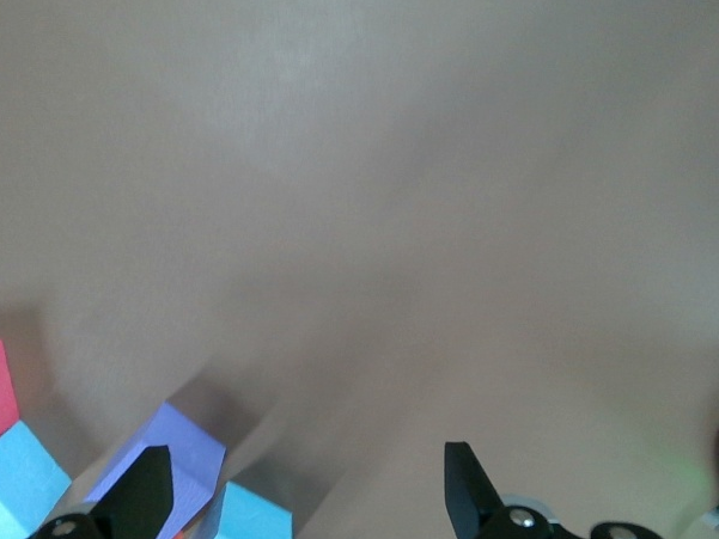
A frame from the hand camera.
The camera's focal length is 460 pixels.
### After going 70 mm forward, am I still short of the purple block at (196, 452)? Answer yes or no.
yes

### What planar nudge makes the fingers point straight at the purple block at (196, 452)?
left: 87 mm and down: 75 mm

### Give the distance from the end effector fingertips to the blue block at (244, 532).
approx. 202 mm

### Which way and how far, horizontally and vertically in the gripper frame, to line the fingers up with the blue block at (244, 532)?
left: 54 mm and down: 132 mm

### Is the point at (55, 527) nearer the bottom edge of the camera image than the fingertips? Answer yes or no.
yes

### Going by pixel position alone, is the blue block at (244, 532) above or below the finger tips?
below

